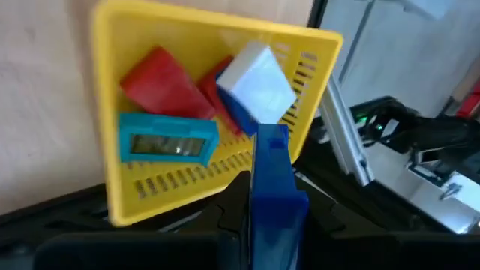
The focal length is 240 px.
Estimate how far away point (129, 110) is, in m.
0.152
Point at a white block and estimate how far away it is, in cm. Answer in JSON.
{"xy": [252, 79], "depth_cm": 14.4}
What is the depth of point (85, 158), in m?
0.153
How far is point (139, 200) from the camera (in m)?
0.135
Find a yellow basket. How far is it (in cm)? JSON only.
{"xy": [151, 187], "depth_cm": 14.5}
